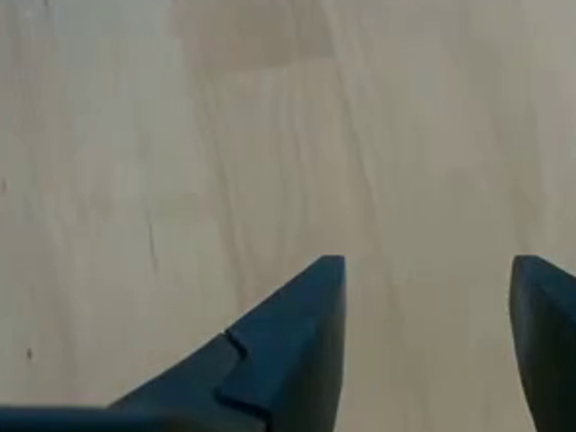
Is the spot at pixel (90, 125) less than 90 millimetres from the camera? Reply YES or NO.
NO

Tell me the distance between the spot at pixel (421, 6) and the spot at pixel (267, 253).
96 millimetres

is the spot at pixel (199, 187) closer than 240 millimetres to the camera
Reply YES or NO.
YES

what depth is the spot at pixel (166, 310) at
The spot at pixel (166, 310) sits about 187 millimetres away.

